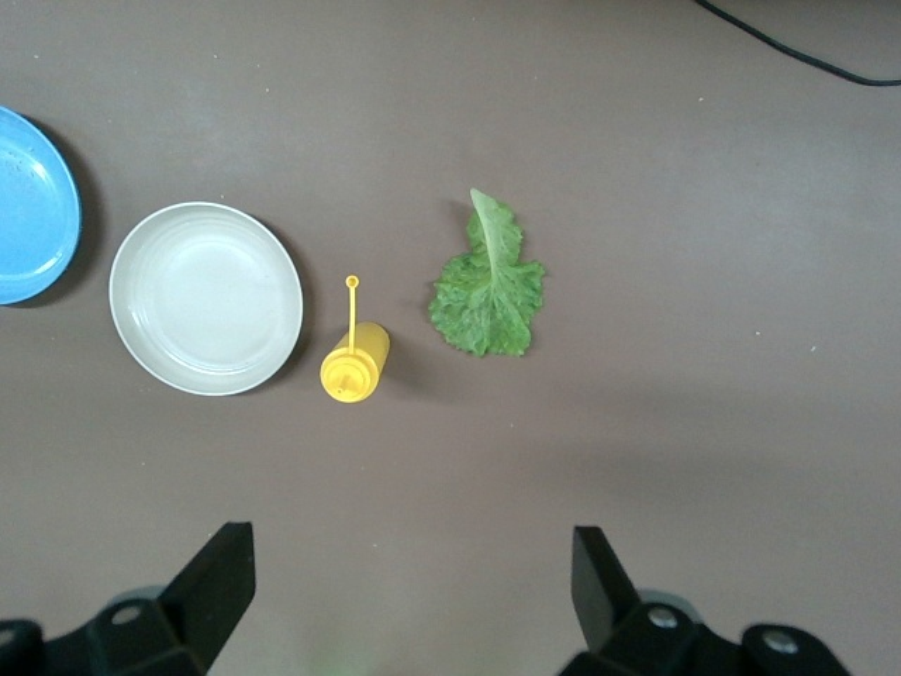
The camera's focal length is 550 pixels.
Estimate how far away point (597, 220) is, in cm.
56.3
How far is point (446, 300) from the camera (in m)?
0.564
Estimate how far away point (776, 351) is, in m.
0.588
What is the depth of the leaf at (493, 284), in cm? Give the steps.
Actual size ≈ 14.0 cm
Edge pixels: (467, 351), (517, 224)
Apparent size = √((517 − 467)² + (351 − 224)²) = 136 px
Distance = focal length × actual size ÷ apparent size = 550 × 14.0 ÷ 136 = 56.6 cm
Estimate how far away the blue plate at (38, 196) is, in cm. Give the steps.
Actual size ≈ 15.7 cm
Edge pixels: (40, 133), (40, 292)
Apparent size = 292 − 133 = 159 px
Distance = focal length × actual size ÷ apparent size = 550 × 15.7 ÷ 159 = 54.3 cm
